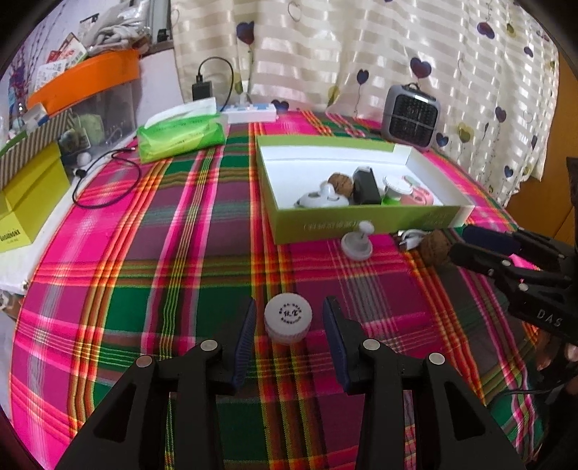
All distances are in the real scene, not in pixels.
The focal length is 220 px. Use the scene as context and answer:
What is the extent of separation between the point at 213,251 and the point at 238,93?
0.450 metres

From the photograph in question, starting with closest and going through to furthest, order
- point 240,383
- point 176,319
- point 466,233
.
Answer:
point 240,383 → point 176,319 → point 466,233

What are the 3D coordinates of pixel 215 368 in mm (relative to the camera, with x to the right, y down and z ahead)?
(-27, 44, 69)

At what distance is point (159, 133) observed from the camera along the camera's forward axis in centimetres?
25.9

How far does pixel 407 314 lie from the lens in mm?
141

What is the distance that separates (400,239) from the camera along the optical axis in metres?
0.184

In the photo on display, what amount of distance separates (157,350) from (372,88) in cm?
64.4

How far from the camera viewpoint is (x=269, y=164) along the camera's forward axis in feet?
0.861

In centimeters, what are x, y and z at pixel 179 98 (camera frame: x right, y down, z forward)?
(-27.1, -36.5, 41.3)

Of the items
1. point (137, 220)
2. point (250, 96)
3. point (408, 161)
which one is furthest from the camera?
point (250, 96)

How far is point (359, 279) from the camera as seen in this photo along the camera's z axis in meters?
0.160

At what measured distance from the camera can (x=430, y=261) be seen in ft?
0.539

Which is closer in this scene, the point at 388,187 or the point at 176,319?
the point at 176,319

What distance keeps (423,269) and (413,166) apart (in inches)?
8.05

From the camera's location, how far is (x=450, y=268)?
0.174 metres

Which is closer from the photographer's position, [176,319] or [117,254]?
[176,319]

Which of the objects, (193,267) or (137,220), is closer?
(193,267)

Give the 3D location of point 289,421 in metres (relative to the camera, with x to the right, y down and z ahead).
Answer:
(0.000, 0.094, 0.092)

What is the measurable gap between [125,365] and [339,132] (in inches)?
18.29

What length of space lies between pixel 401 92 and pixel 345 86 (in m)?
0.172

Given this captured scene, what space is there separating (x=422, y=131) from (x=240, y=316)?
46.5 centimetres

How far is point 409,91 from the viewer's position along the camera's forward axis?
30.4cm

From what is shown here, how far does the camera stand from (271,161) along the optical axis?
267 mm
